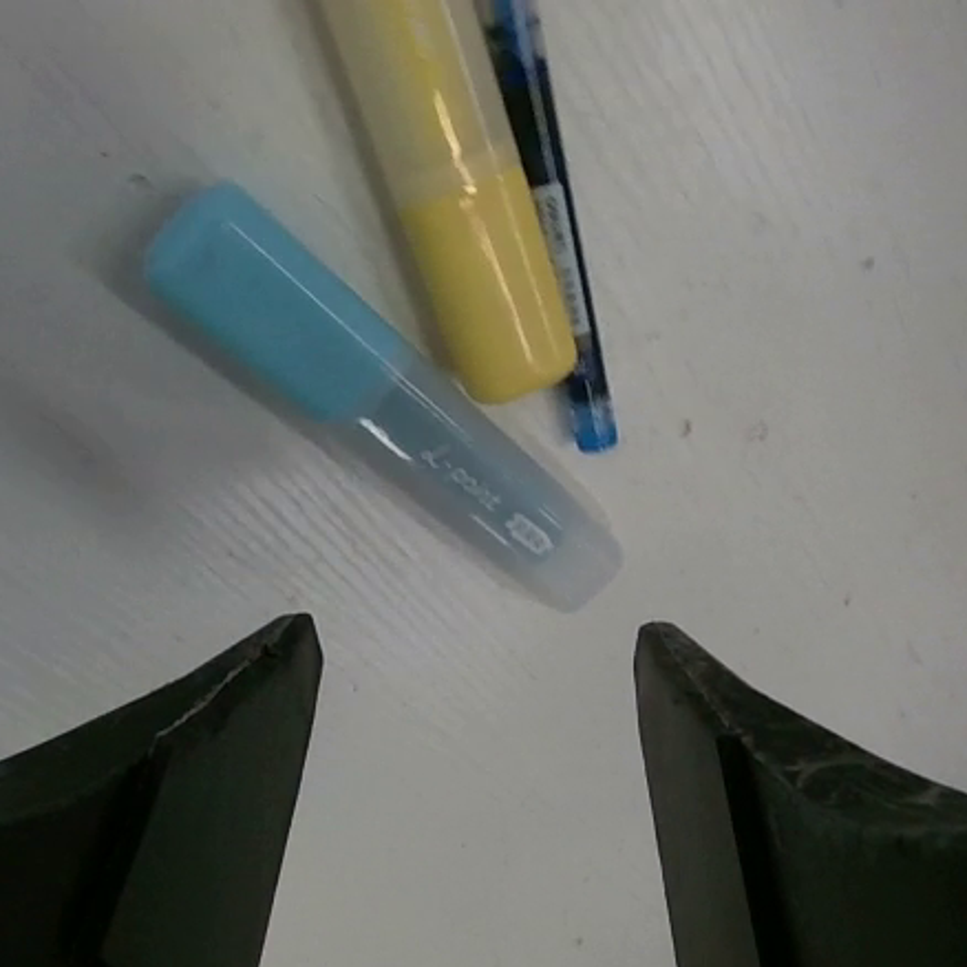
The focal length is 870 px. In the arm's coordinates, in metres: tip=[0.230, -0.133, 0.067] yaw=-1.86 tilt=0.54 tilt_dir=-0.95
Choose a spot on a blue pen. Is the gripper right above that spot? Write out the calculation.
Blue pen: pixel (588, 385)
Where the gripper would land: (401, 515)
Offset right in the picture ≈ 0.040 m
Offset up in the picture ≈ 0.028 m
Picture right, in the arm's axes = (cos(yaw), sin(yaw)) = (cos(-1.86), sin(-1.86)) = (-0.285, -0.958)
Picture up, in the arm's axes = (-sin(yaw), cos(yaw)) = (0.958, -0.285)
Move = offset right × picture right + offset up × picture up = 0.040 × (-0.285, -0.958) + 0.028 × (0.958, -0.285) = (0.015, -0.046) m
Target = tip + move = (0.230, -0.133) + (0.015, -0.046) = (0.245, -0.179) m
Length of the move = √(0.015² + (-0.046)²) = 0.048 m
Lined up (within 0.02 m)? 0.048 ≥ 0.02, so no
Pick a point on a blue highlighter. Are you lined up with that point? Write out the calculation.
Blue highlighter: pixel (228, 270)
Where the gripper would land: (401, 515)
Offset right in the picture ≈ -0.031 m
Offset up in the picture ≈ 0.058 m
Picture right, in the arm's axes = (cos(yaw), sin(yaw)) = (cos(-1.86), sin(-1.86)) = (-0.285, -0.958)
Picture up, in the arm's axes = (-sin(yaw), cos(yaw)) = (0.958, -0.285)
Move = offset right × picture right + offset up × picture up = -0.031 × (-0.285, -0.958) + 0.058 × (0.958, -0.285) = (0.064, 0.013) m
Target = tip + move = (0.230, -0.133) + (0.064, 0.013) = (0.294, -0.120) m
Length of the move = √(0.064² + 0.013²) = 0.065 m
Lined up (within 0.02 m)? 0.065 ≥ 0.02, so no
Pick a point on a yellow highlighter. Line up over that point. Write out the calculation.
Yellow highlighter: pixel (416, 54)
Where the gripper would land: (401, 515)
Offset right in the picture ≈ 0.004 m
Offset up in the picture ≈ 0.090 m
Picture right, in the arm's axes = (cos(yaw), sin(yaw)) = (cos(-1.86), sin(-1.86)) = (-0.285, -0.958)
Picture up, in the arm's axes = (-sin(yaw), cos(yaw)) = (0.958, -0.285)
Move = offset right × picture right + offset up × picture up = 0.004 × (-0.285, -0.958) + 0.090 × (0.958, -0.285) = (0.085, -0.029) m
Target = tip + move = (0.230, -0.133) + (0.085, -0.029) = (0.315, -0.162) m
Length of the move = √(0.085² + (-0.029)²) = 0.090 m
Lined up before the move (within 0.02 m)? 0.090 ≥ 0.02, so no
